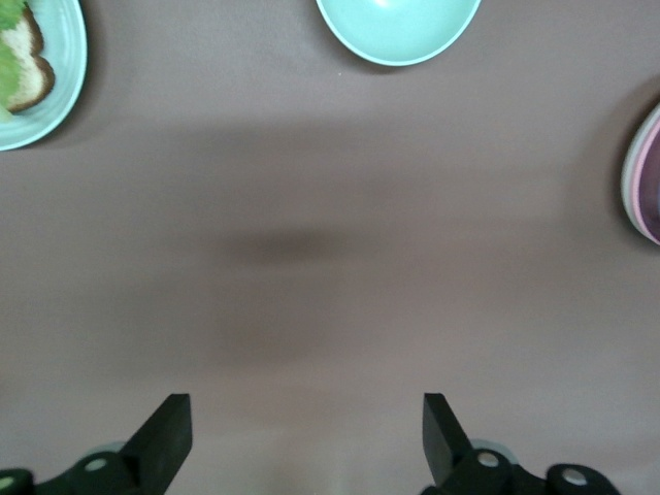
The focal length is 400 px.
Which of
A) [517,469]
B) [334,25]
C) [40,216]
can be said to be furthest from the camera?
[40,216]

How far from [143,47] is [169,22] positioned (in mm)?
31

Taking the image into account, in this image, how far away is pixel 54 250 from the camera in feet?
1.297

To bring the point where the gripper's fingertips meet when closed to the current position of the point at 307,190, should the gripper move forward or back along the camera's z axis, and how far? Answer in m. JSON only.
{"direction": "forward", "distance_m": 0.238}

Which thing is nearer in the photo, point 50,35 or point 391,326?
point 50,35

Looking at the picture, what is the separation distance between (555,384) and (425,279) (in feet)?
0.897

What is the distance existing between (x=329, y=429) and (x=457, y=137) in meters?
0.401

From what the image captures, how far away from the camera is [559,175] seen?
431 mm

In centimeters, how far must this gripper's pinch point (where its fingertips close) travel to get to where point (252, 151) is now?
27.7

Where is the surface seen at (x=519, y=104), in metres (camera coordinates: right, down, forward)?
(0.185, -0.147, 0.395)

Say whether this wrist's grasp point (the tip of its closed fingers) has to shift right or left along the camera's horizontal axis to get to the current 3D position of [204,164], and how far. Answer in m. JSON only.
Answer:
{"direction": "left", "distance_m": 0.112}

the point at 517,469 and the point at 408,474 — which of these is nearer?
the point at 517,469

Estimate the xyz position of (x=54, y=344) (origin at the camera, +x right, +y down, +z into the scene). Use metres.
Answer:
(-0.308, 0.103, 0.436)

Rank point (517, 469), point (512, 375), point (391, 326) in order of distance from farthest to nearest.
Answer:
point (512, 375) > point (391, 326) > point (517, 469)

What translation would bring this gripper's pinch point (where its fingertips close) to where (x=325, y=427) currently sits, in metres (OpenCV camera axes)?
(0.000, 0.173, 0.370)

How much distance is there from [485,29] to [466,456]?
37.8cm

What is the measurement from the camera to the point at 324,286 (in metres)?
0.448

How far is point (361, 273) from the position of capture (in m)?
0.448

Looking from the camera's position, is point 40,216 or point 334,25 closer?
point 334,25

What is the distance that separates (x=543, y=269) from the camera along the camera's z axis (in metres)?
0.477

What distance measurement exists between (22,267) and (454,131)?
1.491ft

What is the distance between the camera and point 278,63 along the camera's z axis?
35.4cm

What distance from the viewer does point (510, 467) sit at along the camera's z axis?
10.2cm

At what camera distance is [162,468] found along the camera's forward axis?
12.6 centimetres

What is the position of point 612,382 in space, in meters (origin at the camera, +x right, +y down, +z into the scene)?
(0.401, 0.187, 0.569)

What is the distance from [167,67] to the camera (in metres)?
0.345

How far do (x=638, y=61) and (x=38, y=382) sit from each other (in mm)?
724
